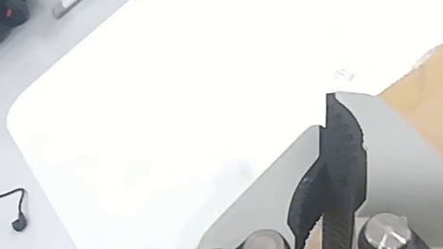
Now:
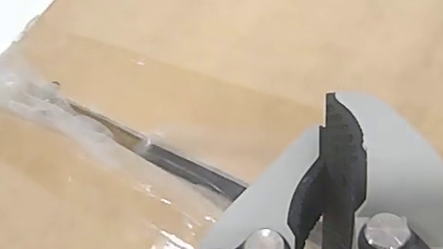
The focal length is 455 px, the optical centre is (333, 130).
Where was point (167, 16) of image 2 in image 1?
out of view
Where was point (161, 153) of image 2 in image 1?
out of view
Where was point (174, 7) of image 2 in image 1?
out of view
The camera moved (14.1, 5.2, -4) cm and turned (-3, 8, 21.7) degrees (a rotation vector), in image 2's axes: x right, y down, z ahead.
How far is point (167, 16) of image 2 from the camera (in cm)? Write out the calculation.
In image 1: out of view, so can't triangulate
Depth ≈ 22.2 cm
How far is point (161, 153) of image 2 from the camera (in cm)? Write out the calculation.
In image 1: out of view, so can't triangulate
Depth ≈ 18.3 cm
